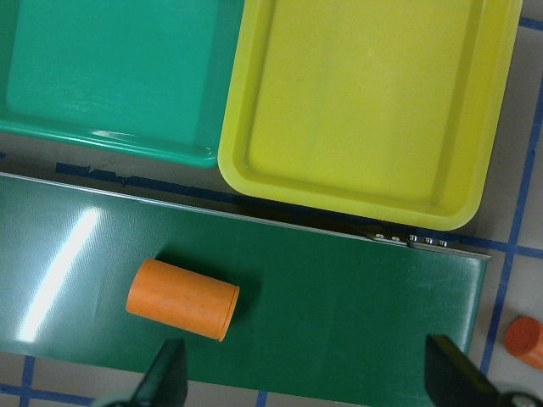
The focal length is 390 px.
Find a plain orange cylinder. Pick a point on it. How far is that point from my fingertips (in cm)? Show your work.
Where the fingertips would meet: at (302, 345), depth: about 16.0 cm
Plain orange cylinder: at (168, 294), depth: about 31.4 cm
Ahead = object depth - fingertip depth = 31.4 - 16.0 = 15.4 cm
Right of the fingertips: about -9.5 cm
Down from the fingertips: about 1.5 cm
Distance = sqrt(ahead^2 + right^2 + down^2) = sqrt(15.4^2 + (-9.5)^2 + 1.5^2) = 18.2 cm
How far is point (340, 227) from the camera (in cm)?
41.1
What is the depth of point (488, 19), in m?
0.396
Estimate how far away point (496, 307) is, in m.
0.428
